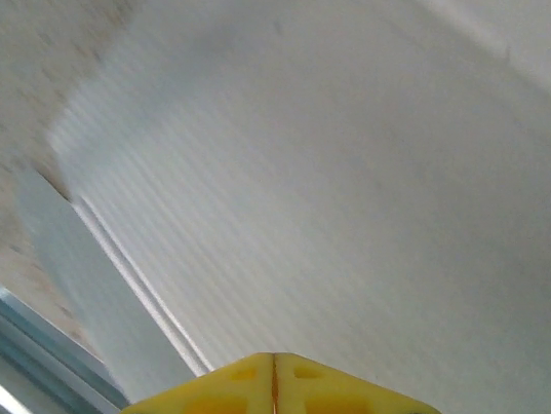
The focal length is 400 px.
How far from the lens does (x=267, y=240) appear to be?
13.3cm

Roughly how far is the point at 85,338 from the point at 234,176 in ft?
0.315

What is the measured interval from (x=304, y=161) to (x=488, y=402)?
0.089 m

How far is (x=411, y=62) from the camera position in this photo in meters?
0.116

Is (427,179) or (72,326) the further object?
(72,326)

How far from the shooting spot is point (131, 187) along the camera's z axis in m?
0.150

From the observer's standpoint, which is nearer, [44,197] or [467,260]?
[467,260]

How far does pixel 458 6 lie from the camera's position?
0.111 metres

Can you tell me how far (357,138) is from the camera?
0.122m

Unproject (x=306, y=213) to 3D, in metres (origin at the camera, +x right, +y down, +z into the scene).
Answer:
(0.010, 0.002, 0.129)

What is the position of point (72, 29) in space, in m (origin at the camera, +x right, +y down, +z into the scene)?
(-0.079, -0.069, 0.156)

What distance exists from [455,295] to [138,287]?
0.111 meters

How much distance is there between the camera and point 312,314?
0.425 feet

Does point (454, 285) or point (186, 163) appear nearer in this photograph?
point (454, 285)

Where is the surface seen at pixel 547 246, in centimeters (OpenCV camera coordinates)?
(7.3, 1.0, 10.7)

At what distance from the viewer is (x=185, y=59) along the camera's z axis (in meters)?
0.140

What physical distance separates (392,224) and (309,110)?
4.3 cm

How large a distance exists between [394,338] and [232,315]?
5.5 cm

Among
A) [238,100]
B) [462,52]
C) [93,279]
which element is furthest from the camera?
[93,279]

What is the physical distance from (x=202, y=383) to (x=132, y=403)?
0.105 m

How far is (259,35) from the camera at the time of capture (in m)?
0.131

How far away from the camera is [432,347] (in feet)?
0.387

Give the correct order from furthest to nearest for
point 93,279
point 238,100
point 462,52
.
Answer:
point 93,279, point 238,100, point 462,52
